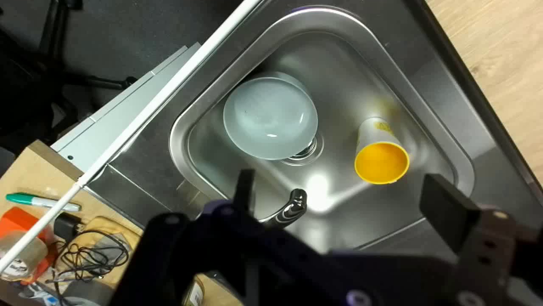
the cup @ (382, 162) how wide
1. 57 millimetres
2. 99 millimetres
2. 99 millimetres
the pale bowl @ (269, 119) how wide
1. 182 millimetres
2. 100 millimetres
1. 182 millimetres
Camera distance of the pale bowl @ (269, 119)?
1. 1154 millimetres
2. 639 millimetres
2. 639 millimetres
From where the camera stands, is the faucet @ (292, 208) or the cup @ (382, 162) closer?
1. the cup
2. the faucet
2. the faucet
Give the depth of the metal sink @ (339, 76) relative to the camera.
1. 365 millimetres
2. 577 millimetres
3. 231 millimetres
2. 577 millimetres
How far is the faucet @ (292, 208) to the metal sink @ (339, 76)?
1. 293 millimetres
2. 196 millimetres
1. 293 millimetres
